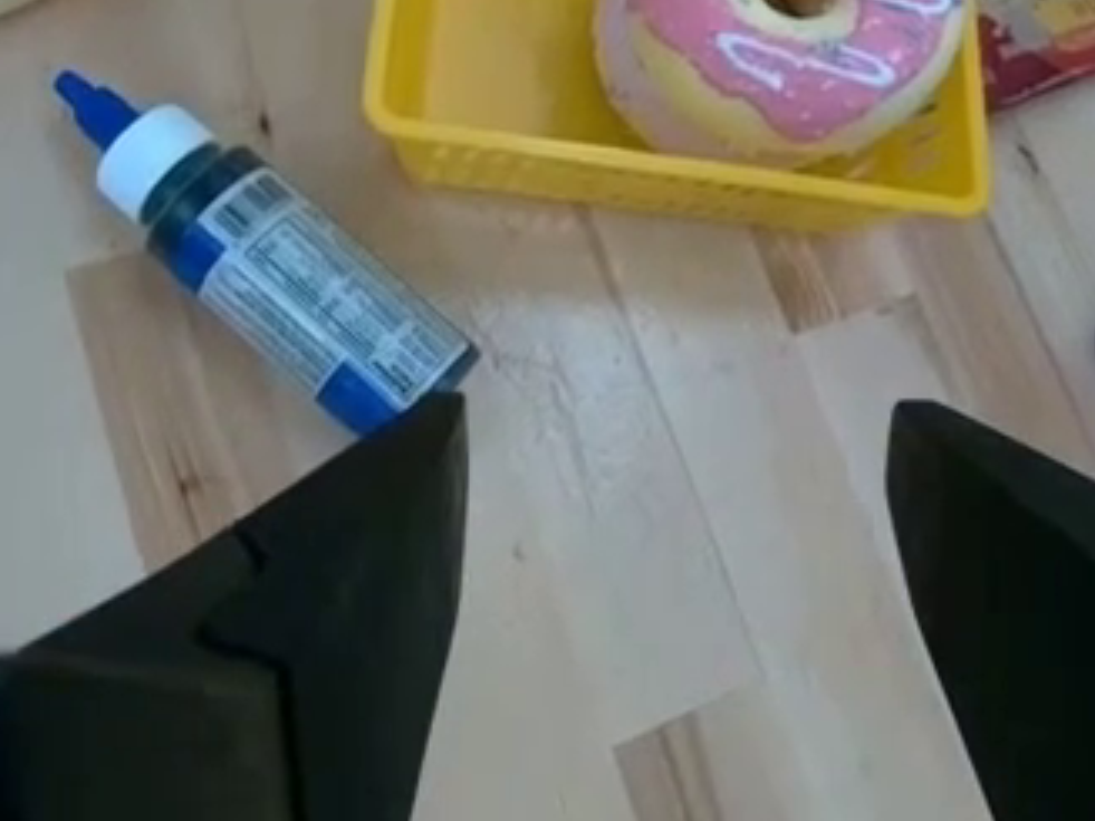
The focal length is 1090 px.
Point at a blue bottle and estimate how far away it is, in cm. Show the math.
Position in the image: (276, 269)
Endpoints: (199, 297), (293, 188)
Span in pixels = sqrt((293 - 199)^2 + (297 - 188)^2) = 144 px
True span ≈ 3.3 cm
Distance from the camera = focal length * true span / span in pixels = 1090 * 3.3 / 144 = 25.0 cm
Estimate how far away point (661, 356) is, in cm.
29.7
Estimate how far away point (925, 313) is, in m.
0.32
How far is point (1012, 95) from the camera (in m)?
0.34
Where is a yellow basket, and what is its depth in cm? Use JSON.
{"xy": [510, 1], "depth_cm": 31.6}
